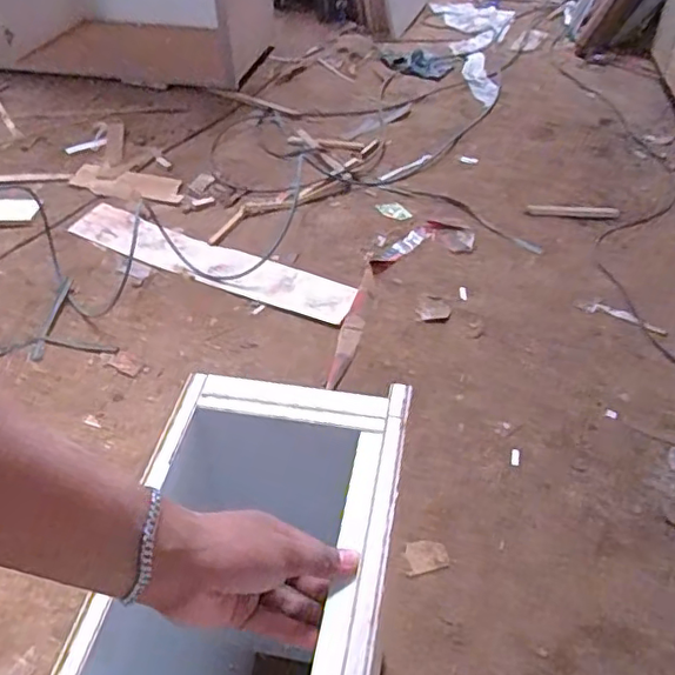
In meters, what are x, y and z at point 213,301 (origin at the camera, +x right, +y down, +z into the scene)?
(-0.314, -0.091, 1.654)

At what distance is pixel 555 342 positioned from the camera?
1.518m

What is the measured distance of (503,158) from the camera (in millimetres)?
2161

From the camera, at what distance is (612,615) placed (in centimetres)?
105.3

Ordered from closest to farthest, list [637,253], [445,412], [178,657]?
1. [178,657]
2. [445,412]
3. [637,253]

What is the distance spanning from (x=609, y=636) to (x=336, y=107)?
214.6 centimetres

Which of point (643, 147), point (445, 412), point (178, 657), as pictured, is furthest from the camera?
point (643, 147)

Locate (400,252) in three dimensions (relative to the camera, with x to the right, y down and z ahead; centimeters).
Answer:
(17.2, -23.4, 178.8)

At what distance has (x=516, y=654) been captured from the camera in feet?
3.266

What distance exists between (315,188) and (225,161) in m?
0.344

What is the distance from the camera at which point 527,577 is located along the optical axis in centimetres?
108.7

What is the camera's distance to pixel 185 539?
0.382 m

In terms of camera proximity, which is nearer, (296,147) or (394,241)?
(394,241)

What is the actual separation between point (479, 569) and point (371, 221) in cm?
110.9

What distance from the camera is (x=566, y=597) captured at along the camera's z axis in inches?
41.94

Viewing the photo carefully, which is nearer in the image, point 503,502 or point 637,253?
point 503,502

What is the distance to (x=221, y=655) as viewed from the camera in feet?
3.212

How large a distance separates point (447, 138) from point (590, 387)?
1237 mm

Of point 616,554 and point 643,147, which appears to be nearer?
point 616,554

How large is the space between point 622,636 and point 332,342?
0.803 metres

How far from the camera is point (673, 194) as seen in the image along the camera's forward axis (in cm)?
199.5

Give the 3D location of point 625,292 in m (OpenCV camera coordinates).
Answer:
(0.735, -0.116, 1.667)

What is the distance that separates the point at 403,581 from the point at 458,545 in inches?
4.62
